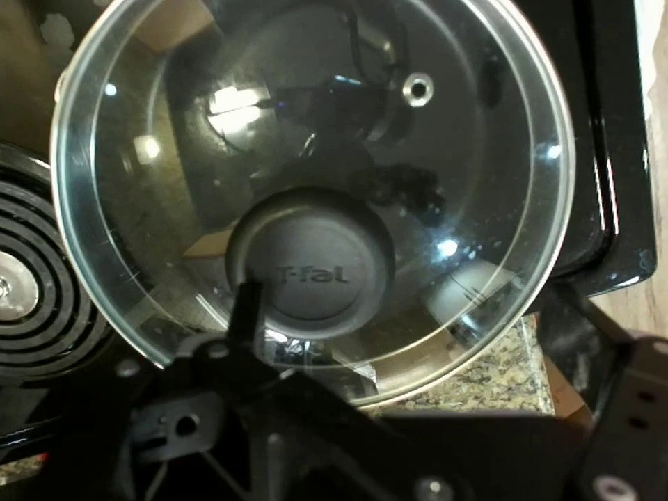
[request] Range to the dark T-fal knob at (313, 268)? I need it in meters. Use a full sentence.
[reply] From where the picture was taken, the dark T-fal knob at (313, 268) is about 0.159 m away.
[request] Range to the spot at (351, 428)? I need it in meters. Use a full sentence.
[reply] From where the picture was taken, the spot at (351, 428) is about 0.085 m away.
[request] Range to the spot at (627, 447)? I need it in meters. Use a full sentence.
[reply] From where the picture was taken, the spot at (627, 447) is about 0.080 m away.
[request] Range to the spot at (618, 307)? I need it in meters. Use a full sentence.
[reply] From where the picture was taken, the spot at (618, 307) is about 1.498 m away.
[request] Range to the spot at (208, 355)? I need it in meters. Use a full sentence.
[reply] From where the picture was taken, the spot at (208, 355) is about 0.112 m away.
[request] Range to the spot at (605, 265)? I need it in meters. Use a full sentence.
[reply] From where the picture was taken, the spot at (605, 265) is about 0.332 m away.
